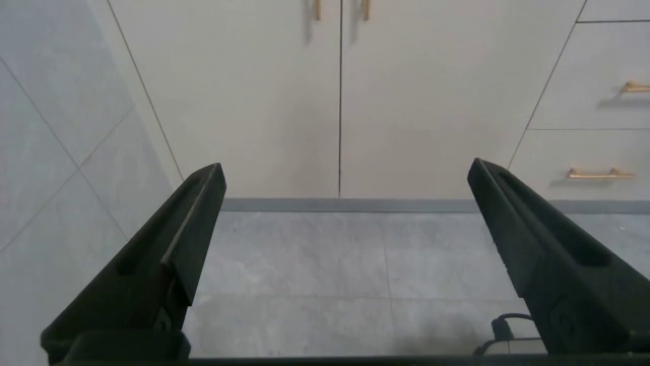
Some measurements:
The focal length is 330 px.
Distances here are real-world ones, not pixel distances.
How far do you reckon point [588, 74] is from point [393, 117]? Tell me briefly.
Straight-line distance, point [588, 74] to point [393, 117]: 15.7 inches.
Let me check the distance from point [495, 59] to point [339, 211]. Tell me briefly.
Straight-line distance, point [495, 59] to point [339, 211]: 23.2 inches.
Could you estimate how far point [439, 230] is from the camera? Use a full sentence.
Point [439, 230] is at a depth of 39.0 inches.
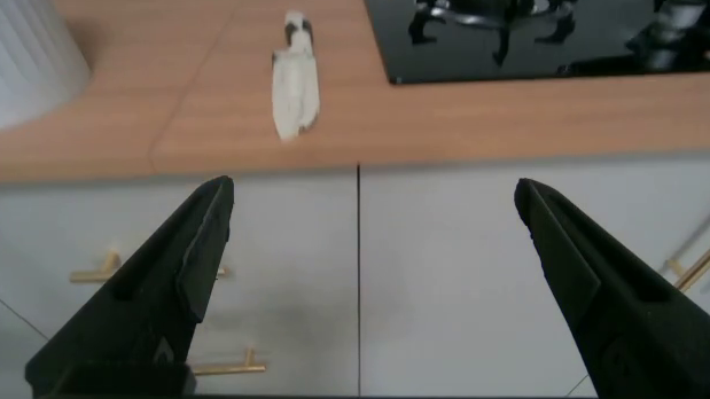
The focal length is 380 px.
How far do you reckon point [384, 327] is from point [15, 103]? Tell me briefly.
Straight-line distance, point [384, 327] to point [15, 103]: 20.4 inches.
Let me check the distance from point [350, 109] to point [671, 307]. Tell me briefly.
Straight-line distance, point [350, 109] to point [671, 307]: 10.0 inches.
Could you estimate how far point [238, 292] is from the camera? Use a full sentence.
Point [238, 292] is at a depth of 18.9 inches.
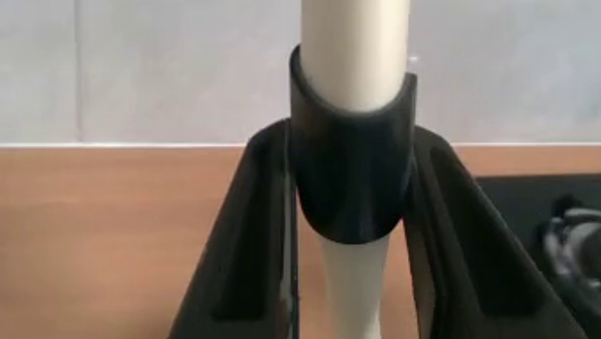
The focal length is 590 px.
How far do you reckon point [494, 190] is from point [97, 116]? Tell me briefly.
Straight-line distance, point [494, 190] to point [97, 116]: 21.1 inches.
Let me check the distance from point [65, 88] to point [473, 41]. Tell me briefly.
Straight-line distance, point [65, 88] to point [473, 41]: 20.3 inches.
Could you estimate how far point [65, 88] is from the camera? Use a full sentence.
Point [65, 88] is at a depth of 25.7 inches.
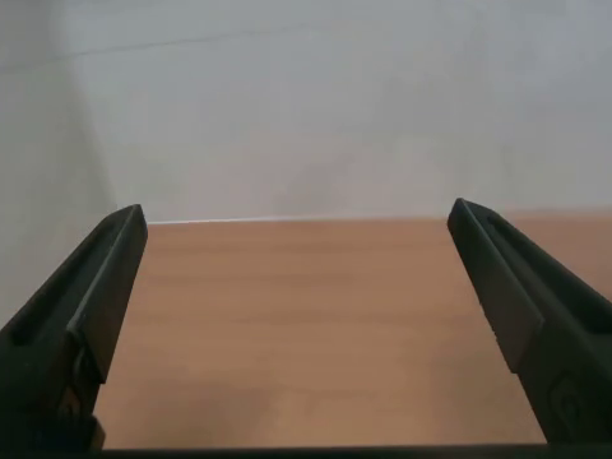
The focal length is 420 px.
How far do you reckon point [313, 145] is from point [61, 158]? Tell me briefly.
Straight-line distance, point [313, 145] to point [61, 158]: 20.5 inches.
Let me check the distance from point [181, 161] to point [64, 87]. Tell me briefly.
Straight-line distance, point [181, 161] to point [64, 87]: 10.8 inches.
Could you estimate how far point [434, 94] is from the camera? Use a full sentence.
Point [434, 94] is at a depth of 31.0 inches.
